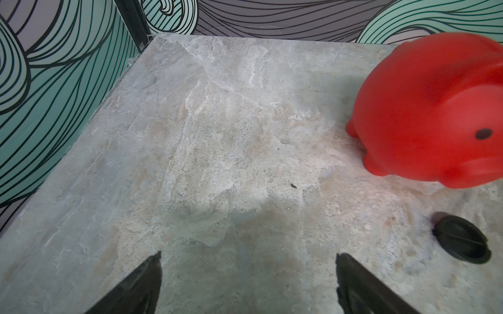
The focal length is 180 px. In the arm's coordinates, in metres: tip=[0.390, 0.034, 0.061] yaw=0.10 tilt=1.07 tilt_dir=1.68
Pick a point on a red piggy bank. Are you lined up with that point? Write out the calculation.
Red piggy bank: at (427, 120)
Spot straight below the gripper: (249, 268)
Offset right in the image: about 0.122 m
Offset up in the image: about 0.074 m
Image right, in the arm's axes = (cos(yaw), sin(yaw)) = (cos(0.10), sin(0.10)) = (0.995, 0.100)
Image up, in the arm's axes = (-sin(yaw), cos(yaw)) = (-0.100, 0.995)
Move = offset right * image right + offset up * image up = 0.122 * (0.995, 0.100) + 0.074 * (-0.100, 0.995) = (0.114, 0.086) m
Target = tip + move = (0.390, 0.034) + (0.114, 0.086) = (0.504, 0.120) m
Distance to move = sqrt(0.114^2 + 0.086^2) = 0.143 m
Lined up (within 0.02 m)? 0.143 >= 0.02, so no
